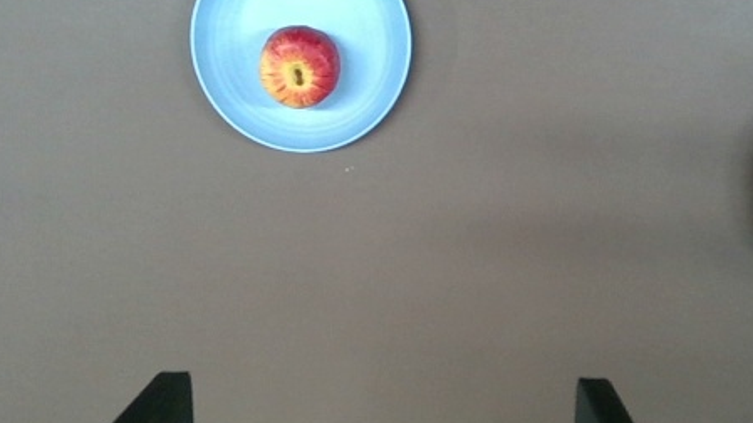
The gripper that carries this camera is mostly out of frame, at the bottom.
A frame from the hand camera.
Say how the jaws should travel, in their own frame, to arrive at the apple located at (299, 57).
Left by 9.8 centimeters, up by 12.3 centimeters, forward by 39.8 centimeters
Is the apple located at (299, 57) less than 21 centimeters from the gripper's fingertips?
No
